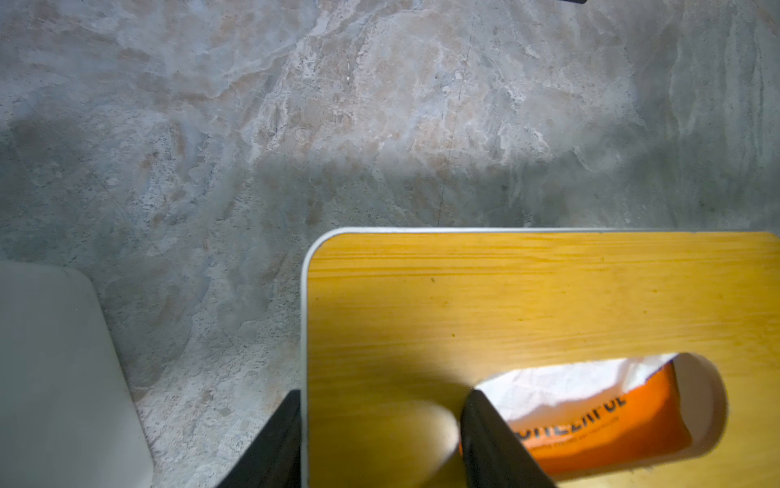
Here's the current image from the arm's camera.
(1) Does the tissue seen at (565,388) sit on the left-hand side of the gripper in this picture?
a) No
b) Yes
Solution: a
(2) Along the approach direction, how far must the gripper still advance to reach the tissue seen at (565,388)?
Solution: 0.6 cm
